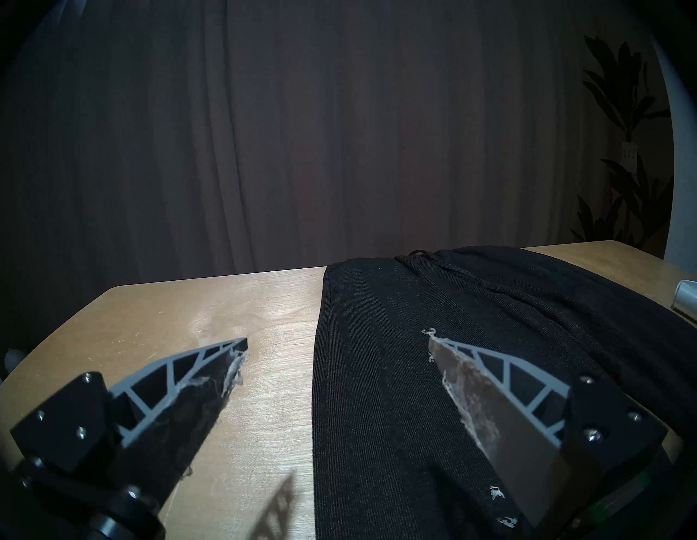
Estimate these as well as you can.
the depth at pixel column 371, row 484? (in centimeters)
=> Relative to the camera, pixel column 371, row 484 sits at a depth of 14.3 cm.
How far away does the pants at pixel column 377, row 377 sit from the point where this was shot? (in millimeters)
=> Seen from the camera, the pants at pixel column 377, row 377 lies at a depth of 229 mm.
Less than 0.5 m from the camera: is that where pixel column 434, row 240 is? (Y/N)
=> N.
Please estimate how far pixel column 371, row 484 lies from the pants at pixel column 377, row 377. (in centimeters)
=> The distance from pixel column 371, row 484 to the pants at pixel column 377, row 377 is 9.3 cm.
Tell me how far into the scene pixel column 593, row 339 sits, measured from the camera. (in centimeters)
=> Pixel column 593, row 339 is at a depth of 22.8 cm.
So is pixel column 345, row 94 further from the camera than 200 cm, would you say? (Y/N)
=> N.
